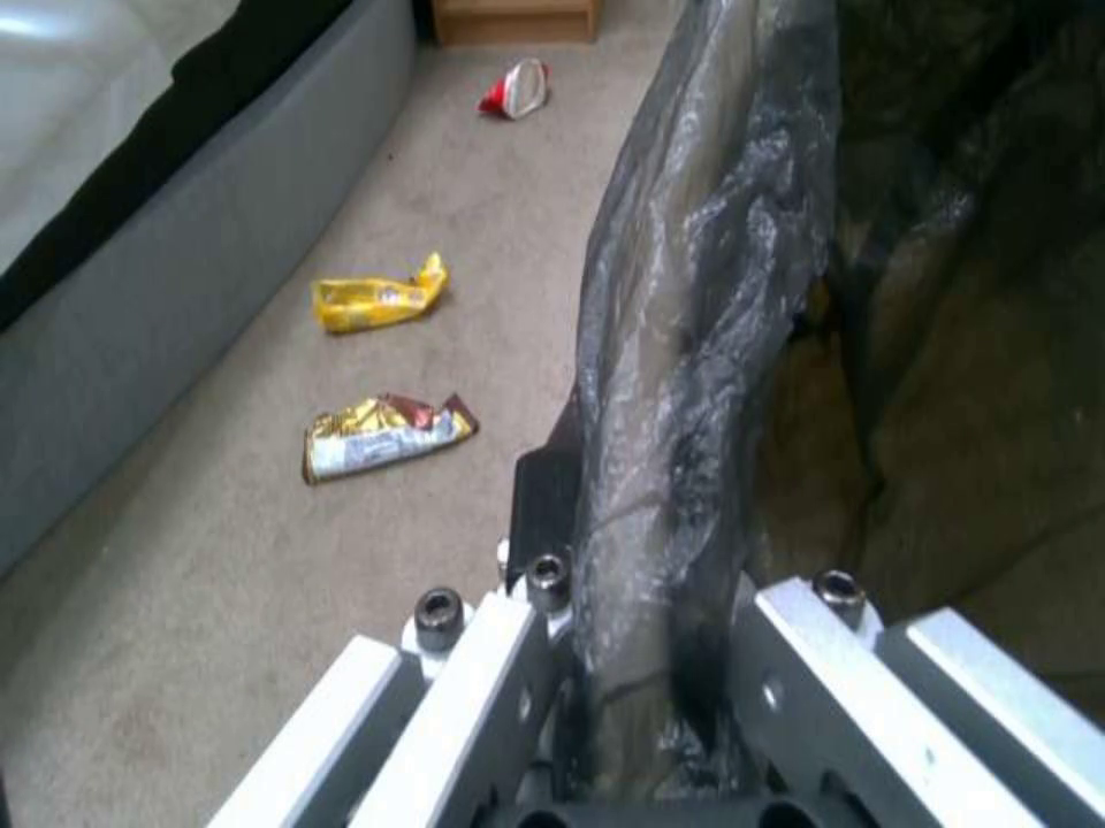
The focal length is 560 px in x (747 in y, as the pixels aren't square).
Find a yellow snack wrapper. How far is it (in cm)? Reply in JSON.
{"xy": [347, 306], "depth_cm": 79.1}
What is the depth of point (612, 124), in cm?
109.1
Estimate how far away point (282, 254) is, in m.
0.879
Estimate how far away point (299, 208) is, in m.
0.904
